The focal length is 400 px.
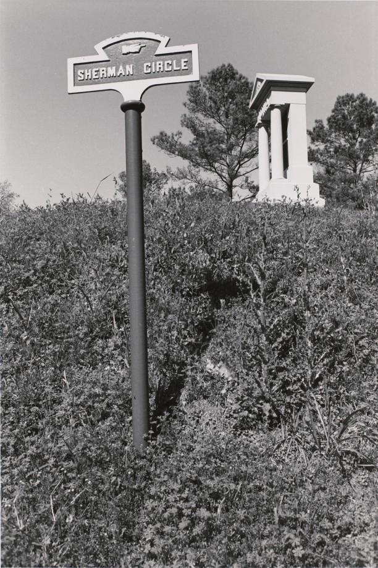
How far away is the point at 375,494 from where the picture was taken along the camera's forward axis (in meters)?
2.54

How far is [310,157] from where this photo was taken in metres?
22.3

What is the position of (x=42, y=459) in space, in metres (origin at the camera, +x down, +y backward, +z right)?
(1.16, -2.65, -0.97)

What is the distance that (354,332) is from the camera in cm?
376

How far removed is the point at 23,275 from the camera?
15.0ft

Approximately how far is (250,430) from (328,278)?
7.04ft

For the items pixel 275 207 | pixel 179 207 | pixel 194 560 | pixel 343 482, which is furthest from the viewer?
pixel 275 207

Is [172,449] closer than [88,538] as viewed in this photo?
No

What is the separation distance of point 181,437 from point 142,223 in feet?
5.24

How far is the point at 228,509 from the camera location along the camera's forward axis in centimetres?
242

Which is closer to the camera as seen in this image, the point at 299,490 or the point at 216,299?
the point at 299,490

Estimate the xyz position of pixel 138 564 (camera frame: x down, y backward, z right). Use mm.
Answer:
(1515, -2160, -272)

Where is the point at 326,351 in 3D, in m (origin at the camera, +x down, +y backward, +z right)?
(0.55, -3.24, 1.11)

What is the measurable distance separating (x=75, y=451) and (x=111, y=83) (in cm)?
249

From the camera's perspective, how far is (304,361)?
3.31 meters

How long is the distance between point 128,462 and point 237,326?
1.80 metres

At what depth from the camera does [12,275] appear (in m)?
4.62

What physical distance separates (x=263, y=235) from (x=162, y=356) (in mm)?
1375

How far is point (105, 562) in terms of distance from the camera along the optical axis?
6.98 ft

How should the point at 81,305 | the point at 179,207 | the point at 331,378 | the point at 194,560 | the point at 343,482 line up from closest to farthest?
the point at 194,560
the point at 343,482
the point at 331,378
the point at 81,305
the point at 179,207

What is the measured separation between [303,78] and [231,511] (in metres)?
14.7

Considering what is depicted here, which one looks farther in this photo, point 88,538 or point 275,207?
point 275,207

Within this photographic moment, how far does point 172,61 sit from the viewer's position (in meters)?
2.67
